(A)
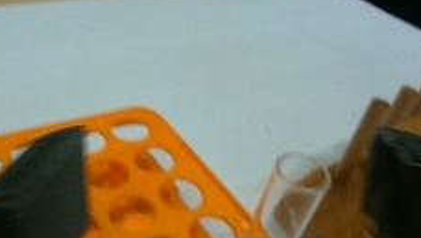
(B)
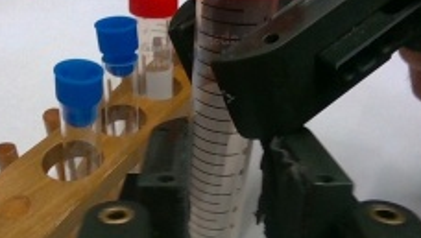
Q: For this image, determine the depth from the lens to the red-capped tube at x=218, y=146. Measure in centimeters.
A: The camera sees the red-capped tube at x=218, y=146 at a depth of 9.1 cm.
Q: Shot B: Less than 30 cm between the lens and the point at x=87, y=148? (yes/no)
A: Yes
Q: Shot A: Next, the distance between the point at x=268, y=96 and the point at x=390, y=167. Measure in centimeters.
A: The real-world distance between the point at x=268, y=96 and the point at x=390, y=167 is approximately 25.3 cm.
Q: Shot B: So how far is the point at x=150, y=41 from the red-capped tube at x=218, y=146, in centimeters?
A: In the real scene, the point at x=150, y=41 and the red-capped tube at x=218, y=146 are separated by 9.5 cm, point to point.
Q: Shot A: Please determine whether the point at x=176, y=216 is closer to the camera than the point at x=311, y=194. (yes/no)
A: No
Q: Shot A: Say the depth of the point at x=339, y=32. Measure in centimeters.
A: The estimated depth of the point at x=339, y=32 from the camera is 48.4 cm.
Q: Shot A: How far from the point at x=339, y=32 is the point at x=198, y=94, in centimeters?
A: A straight line from the point at x=198, y=94 to the point at x=339, y=32 would be 24.8 cm long.
